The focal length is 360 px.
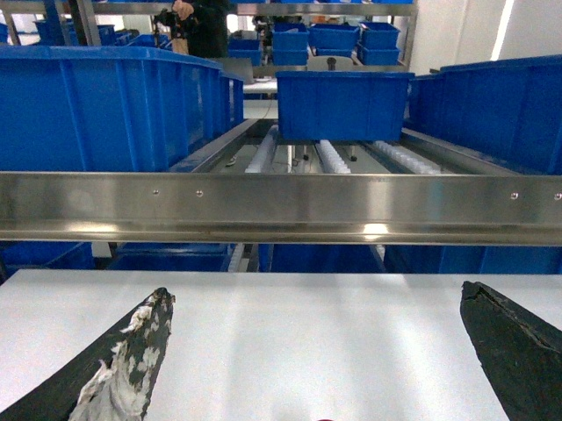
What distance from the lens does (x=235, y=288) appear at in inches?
20.33

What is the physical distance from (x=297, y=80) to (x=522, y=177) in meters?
0.587

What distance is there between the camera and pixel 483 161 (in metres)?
0.560

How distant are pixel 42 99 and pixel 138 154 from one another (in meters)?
0.122

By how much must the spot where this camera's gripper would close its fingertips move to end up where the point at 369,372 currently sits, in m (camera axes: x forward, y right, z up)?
(0.294, 0.081, -0.147)

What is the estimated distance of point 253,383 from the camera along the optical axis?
14.98 inches

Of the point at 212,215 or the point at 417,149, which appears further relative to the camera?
the point at 417,149

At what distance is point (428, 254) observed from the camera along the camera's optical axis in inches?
34.63

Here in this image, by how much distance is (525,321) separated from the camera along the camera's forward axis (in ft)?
0.265

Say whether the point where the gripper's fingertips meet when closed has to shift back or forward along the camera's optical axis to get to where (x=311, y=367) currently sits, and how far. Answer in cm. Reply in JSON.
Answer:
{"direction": "forward", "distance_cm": 29.9}

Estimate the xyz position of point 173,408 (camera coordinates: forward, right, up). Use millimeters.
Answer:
(355, -116, -189)

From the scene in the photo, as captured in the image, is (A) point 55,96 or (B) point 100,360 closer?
(B) point 100,360

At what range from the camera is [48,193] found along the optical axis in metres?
0.446

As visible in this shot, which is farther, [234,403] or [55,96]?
[55,96]

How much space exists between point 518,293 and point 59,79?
26.39 inches

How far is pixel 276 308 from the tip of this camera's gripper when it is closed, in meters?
0.395

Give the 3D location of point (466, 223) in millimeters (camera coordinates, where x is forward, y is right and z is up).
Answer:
(471, 237, -3)

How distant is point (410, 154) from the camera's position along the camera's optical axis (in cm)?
76.1

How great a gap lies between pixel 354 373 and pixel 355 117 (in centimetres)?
68.2

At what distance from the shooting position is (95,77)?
41.0 centimetres

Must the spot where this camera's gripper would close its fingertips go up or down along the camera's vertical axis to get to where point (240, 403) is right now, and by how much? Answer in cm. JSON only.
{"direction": "down", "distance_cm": 16.5}

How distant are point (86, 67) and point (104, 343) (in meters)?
0.433

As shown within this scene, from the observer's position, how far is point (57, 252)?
1.286 meters

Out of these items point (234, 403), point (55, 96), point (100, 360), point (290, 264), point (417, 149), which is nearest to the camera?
point (100, 360)

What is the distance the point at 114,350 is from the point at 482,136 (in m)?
0.777

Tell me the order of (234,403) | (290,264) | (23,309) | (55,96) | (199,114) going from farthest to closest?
1. (290,264)
2. (199,114)
3. (23,309)
4. (55,96)
5. (234,403)

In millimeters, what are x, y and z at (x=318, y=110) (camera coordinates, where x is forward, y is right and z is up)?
(903, 75, 280)
